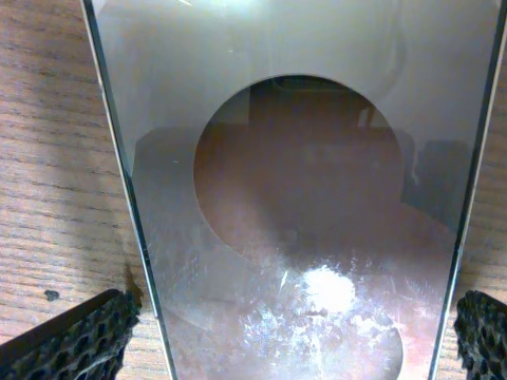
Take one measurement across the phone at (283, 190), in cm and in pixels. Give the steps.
Real span ≈ 8.1 cm
Endpoints: (126, 190), (473, 190)
Span in pixels = 473 - 126 = 347 px
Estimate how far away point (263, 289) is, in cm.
8.9
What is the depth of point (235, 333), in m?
0.094
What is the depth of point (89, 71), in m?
0.075
